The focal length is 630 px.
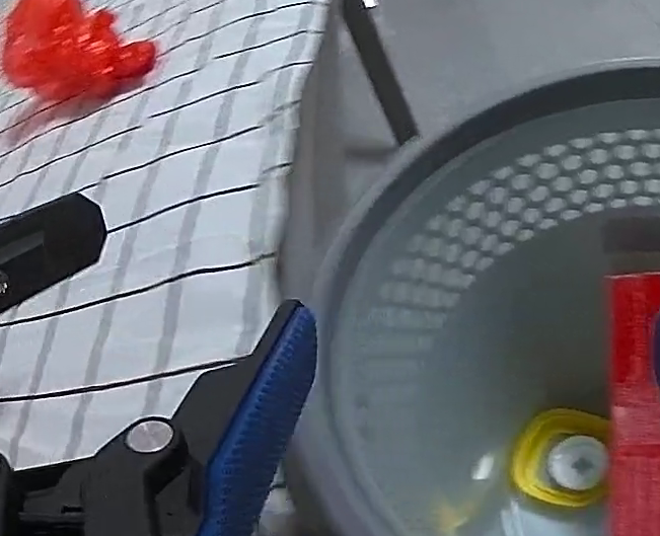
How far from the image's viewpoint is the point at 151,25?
0.50 m

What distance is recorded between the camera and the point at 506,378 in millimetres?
383

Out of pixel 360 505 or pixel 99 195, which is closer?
pixel 360 505

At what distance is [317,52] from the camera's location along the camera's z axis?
34.7 centimetres

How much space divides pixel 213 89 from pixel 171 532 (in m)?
0.32

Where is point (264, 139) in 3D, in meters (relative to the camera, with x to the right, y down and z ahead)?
(-0.033, -0.061, 0.301)

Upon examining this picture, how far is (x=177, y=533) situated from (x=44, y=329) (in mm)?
239

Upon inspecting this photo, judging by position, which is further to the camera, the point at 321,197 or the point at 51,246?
the point at 321,197

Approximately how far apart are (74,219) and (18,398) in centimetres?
15.5

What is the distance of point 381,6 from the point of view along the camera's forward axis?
1.98 metres

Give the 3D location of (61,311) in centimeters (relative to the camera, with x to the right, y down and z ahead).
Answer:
(-13.1, 2.5, 28.3)

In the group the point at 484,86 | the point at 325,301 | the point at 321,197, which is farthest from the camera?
the point at 484,86

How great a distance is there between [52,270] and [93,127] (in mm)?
298

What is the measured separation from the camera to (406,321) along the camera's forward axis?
0.30 meters

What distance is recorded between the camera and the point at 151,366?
23.4 cm

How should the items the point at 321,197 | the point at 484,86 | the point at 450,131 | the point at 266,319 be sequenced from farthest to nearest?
the point at 484,86
the point at 321,197
the point at 450,131
the point at 266,319

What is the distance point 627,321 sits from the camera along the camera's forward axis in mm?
308

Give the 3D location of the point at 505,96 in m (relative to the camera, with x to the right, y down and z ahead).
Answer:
(0.082, -0.081, 0.278)

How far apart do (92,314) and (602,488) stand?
1.093ft

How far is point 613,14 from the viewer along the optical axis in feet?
4.78

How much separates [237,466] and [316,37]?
31.9 centimetres

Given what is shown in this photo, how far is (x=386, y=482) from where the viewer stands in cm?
23.1
